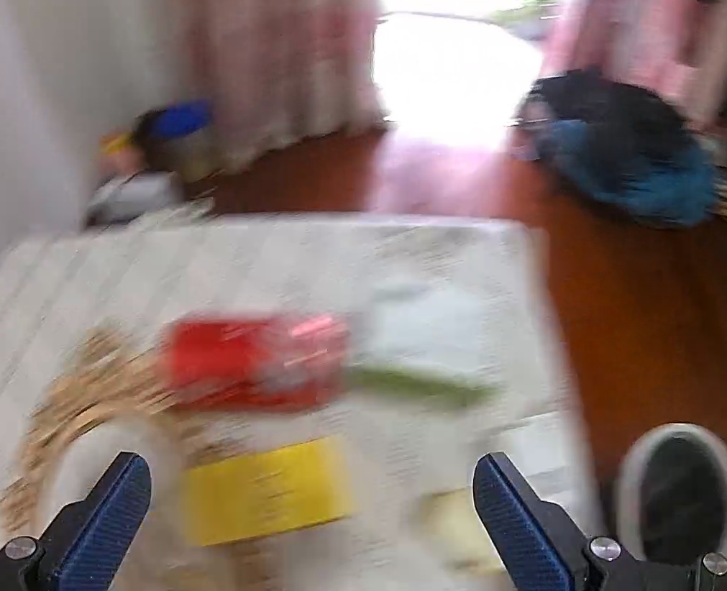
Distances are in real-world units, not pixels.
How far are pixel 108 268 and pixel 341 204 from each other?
732 millimetres

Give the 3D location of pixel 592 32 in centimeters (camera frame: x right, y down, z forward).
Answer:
(63.7, -71.4, 92.1)

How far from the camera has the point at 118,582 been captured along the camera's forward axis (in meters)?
0.20

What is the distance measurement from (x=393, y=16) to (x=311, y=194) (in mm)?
1581

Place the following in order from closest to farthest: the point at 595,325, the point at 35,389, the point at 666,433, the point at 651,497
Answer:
the point at 35,389 < the point at 666,433 < the point at 651,497 < the point at 595,325

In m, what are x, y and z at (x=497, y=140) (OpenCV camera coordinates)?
(0.425, -0.483, 1.274)

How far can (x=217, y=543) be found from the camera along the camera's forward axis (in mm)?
231

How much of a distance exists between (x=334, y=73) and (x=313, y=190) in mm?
332

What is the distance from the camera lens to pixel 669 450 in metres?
0.49

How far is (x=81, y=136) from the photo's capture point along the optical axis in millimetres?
809

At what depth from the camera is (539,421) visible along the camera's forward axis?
0.975 ft

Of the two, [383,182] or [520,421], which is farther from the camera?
[383,182]

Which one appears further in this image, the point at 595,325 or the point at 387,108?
the point at 387,108

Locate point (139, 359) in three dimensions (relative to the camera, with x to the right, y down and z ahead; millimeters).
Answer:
(-171, 48, 304)

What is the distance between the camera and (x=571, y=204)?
1.11m

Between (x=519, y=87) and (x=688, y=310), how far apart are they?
1.09 metres

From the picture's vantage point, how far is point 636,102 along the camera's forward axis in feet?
3.07

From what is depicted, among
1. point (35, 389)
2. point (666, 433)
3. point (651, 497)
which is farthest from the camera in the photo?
point (651, 497)

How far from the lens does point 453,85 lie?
149.1 cm

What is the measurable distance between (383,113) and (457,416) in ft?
3.60

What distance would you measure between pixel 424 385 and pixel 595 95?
109.9 cm

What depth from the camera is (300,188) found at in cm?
106.6
